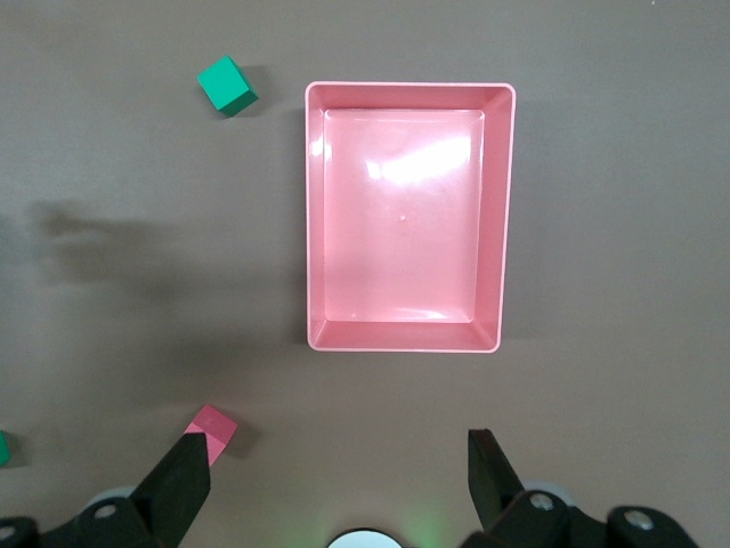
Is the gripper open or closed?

The gripper is open, with its two black fingers spread wide apart.

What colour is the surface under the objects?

Grey

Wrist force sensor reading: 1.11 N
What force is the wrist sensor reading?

1.11 N

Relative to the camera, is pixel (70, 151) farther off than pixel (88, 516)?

yes

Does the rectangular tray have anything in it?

No, the tray is empty.

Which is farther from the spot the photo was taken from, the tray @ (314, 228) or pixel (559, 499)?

the tray @ (314, 228)

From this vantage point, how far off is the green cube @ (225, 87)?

551 millimeters

